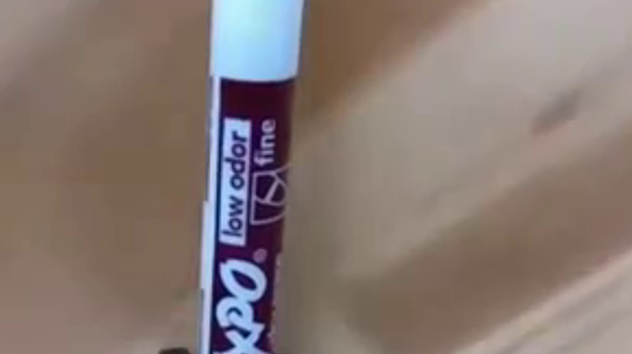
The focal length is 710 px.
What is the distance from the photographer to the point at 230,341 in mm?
83

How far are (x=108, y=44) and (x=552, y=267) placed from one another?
0.070 meters

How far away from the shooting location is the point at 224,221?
0.080m

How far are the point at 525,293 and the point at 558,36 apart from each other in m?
0.037

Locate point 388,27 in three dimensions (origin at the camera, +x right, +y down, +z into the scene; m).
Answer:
(0.008, -0.019, 0.096)

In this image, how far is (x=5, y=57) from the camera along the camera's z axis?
90mm

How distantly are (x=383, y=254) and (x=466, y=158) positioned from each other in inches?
0.68

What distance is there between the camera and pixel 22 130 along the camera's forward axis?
0.093m

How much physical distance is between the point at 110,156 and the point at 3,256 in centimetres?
2.3

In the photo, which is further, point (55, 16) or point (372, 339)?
point (372, 339)

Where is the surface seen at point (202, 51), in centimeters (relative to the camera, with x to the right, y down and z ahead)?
(-1.5, -1.6, 9.4)

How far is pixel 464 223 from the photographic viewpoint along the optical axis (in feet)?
0.348

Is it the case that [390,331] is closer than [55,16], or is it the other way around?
[55,16]

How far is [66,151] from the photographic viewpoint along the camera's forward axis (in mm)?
95

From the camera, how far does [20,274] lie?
9.9 centimetres

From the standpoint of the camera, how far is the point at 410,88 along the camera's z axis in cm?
9.9
